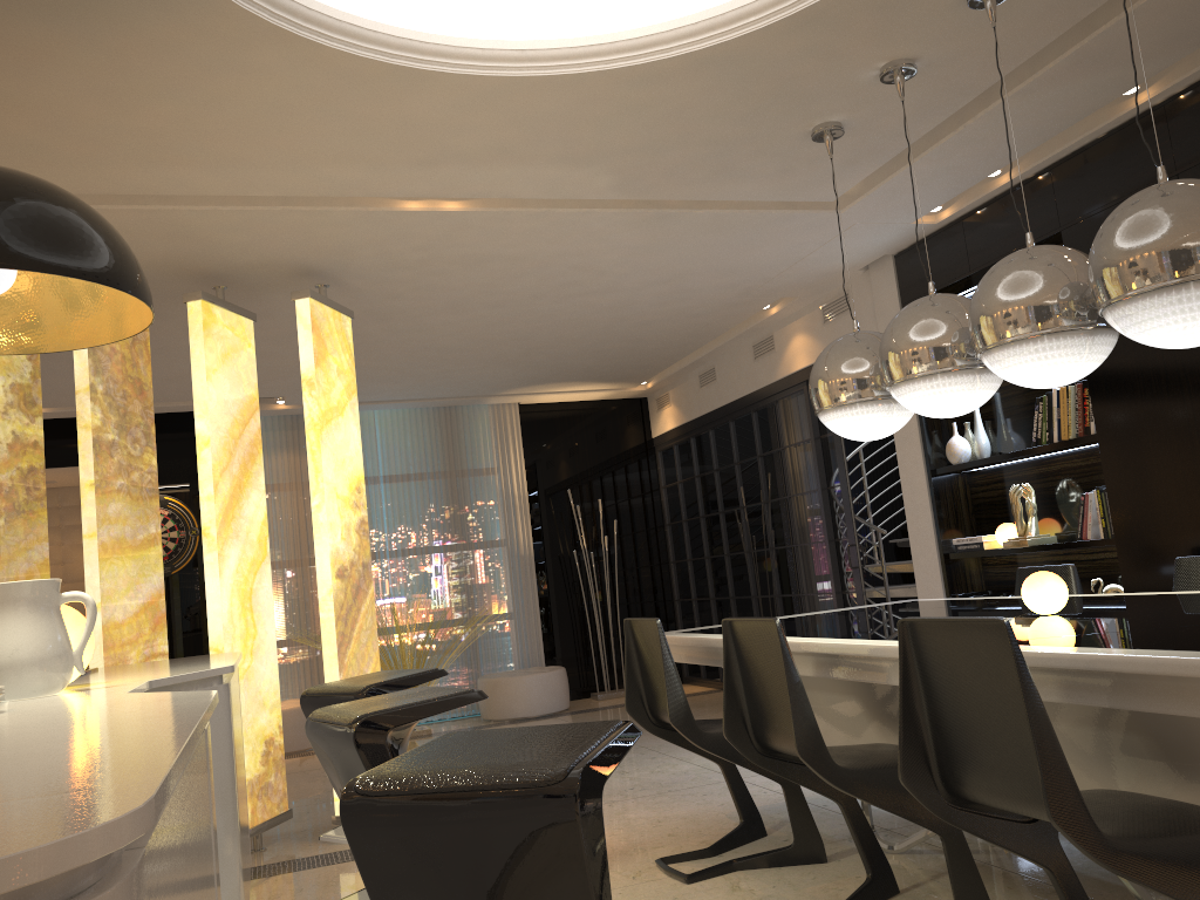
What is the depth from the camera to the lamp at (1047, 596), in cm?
299.5
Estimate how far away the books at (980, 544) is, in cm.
548.3
